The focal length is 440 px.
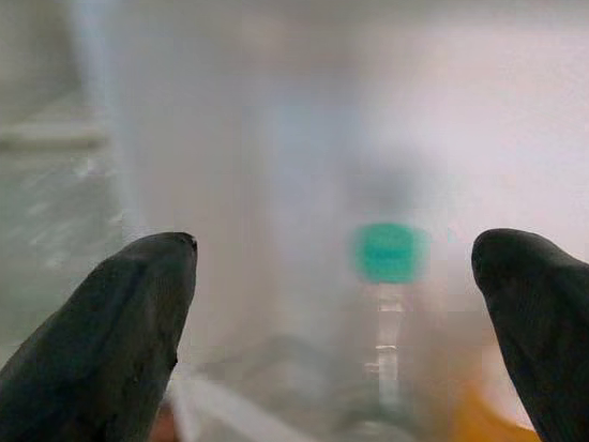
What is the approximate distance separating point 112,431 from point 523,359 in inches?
2.80

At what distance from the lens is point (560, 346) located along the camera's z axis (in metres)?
0.07

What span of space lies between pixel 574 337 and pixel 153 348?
6.8 centimetres

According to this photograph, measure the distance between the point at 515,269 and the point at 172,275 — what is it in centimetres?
6.6

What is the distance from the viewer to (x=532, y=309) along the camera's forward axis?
0.248 feet

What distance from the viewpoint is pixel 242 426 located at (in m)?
0.24

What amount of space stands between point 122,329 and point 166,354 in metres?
0.02

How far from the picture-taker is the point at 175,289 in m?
0.08

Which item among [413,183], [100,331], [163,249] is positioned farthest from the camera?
[413,183]

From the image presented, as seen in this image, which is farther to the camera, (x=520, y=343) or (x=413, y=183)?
(x=413, y=183)

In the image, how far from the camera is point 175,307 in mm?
83

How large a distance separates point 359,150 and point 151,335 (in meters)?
0.14

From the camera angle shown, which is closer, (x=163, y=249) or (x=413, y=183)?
(x=163, y=249)

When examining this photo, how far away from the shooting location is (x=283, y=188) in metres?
0.23

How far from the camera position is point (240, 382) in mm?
248

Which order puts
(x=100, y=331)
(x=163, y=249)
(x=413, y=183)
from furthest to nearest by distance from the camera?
1. (x=413, y=183)
2. (x=163, y=249)
3. (x=100, y=331)

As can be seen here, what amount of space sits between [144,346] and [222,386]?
0.623ft

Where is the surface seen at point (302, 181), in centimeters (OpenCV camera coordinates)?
(0.4, -2.0, 22.1)

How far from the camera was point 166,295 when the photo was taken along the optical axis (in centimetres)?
7.8

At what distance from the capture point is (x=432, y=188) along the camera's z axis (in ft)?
0.61

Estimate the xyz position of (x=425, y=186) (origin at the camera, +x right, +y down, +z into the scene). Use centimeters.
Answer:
(5.7, -1.5, 18.6)

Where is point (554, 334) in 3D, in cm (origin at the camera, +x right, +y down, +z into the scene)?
(4.3, 1.9, 6.9)
